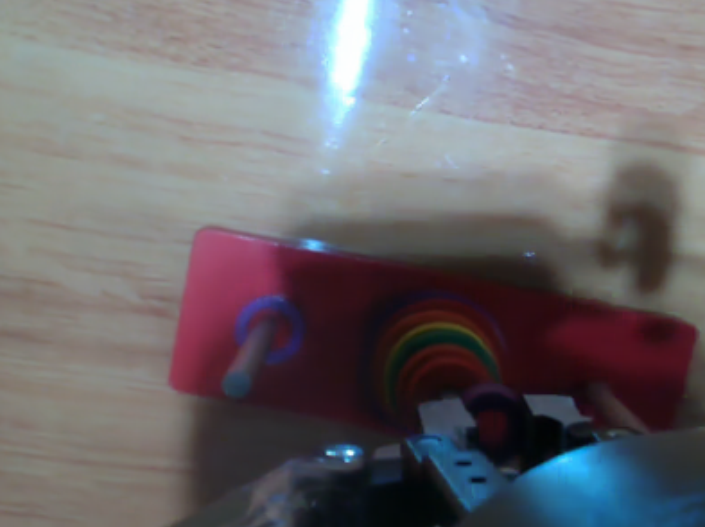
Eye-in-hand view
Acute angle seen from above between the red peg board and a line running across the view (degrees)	12
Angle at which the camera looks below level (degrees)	80
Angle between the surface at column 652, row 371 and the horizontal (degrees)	1
